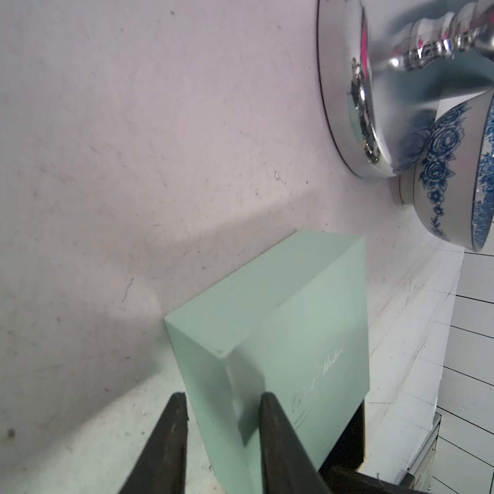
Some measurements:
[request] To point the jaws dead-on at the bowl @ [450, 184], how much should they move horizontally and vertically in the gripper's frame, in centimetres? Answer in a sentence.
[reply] In gripper coordinates, pointing the fingers straight at the bowl @ [450, 184] calls for a shift of 17.5 centimeters to the right and 3.6 centimeters up.
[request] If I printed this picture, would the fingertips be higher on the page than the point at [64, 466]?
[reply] Yes.
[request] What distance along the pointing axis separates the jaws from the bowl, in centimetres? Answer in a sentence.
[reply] The along-axis distance from the fingertips to the bowl works out to 13.3 centimeters.
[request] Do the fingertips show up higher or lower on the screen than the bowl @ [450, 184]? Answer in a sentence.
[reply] In the photo, the fingertips appear lower than the bowl @ [450, 184].
